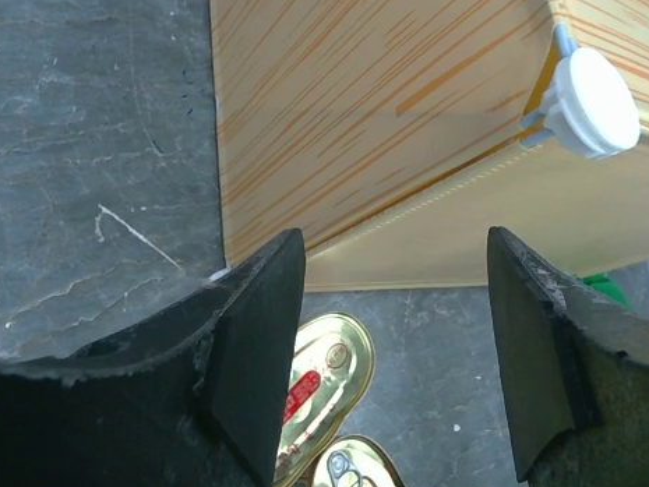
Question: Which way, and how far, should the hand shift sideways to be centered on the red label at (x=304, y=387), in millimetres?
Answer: Roughly 62 millimetres to the left.

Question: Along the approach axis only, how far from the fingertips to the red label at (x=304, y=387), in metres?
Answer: Estimated 0.038 metres.

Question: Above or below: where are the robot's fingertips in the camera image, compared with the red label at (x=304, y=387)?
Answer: The robot's fingertips appear above the red label at (x=304, y=387) in the camera image.

